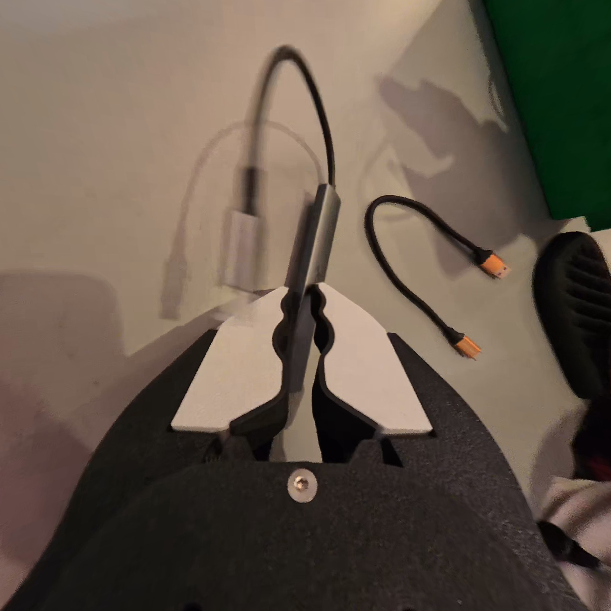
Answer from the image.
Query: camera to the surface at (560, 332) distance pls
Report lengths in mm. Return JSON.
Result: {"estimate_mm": 261}
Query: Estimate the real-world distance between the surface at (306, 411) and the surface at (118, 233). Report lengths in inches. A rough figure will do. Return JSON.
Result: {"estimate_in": 5}
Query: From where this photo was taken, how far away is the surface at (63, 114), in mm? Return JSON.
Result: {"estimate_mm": 114}
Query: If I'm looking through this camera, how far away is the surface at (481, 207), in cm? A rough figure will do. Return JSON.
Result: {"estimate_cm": 24}
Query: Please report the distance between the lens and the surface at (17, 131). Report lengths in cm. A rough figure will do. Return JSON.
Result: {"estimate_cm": 11}
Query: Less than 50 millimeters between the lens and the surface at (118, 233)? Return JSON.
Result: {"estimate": false}
